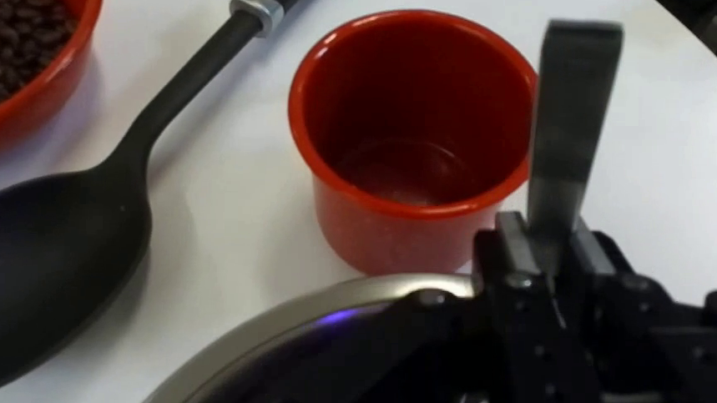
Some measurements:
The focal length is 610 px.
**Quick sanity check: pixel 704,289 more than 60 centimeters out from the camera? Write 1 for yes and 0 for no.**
0

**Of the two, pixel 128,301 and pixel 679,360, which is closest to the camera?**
Pixel 679,360

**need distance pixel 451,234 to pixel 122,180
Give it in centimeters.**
15 centimeters

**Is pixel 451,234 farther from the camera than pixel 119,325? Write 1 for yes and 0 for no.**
0

